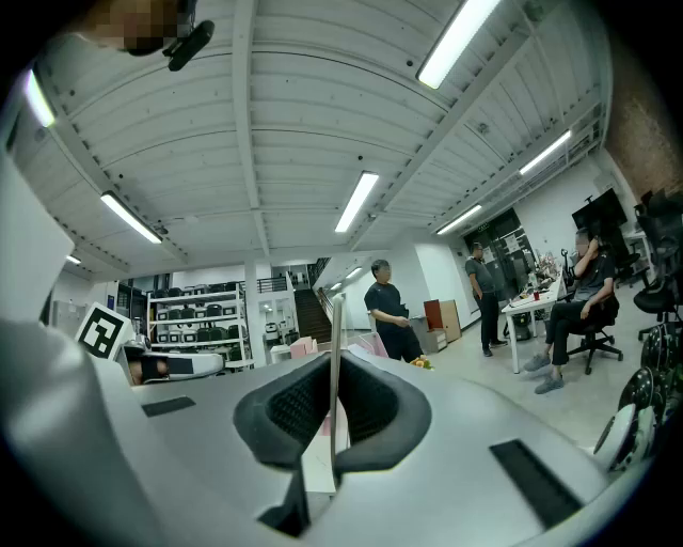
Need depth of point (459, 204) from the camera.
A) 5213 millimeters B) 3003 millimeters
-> B
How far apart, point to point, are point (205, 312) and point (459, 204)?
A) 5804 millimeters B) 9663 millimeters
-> A
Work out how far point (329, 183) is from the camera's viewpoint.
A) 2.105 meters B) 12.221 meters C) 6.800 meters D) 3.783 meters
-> A
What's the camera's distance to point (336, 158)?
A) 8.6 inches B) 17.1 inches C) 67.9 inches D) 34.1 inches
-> C
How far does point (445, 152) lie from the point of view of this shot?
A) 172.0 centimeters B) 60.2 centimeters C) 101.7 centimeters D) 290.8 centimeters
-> A
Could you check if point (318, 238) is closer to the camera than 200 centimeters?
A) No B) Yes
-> A
